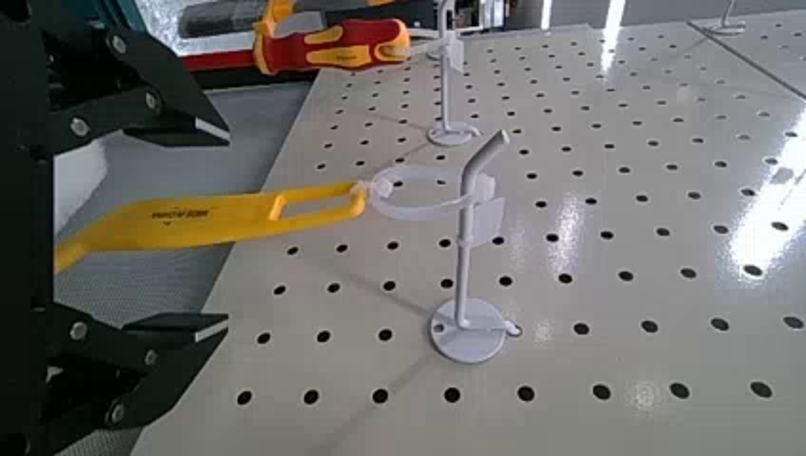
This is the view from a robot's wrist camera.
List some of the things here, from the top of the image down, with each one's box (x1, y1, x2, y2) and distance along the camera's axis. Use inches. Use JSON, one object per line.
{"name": "white metal hook", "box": [703, 0, 747, 36], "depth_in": 16.0}
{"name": "white metal hook", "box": [428, 0, 481, 146], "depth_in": 12.2}
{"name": "yellow plastic tool", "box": [55, 182, 367, 274], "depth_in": 5.3}

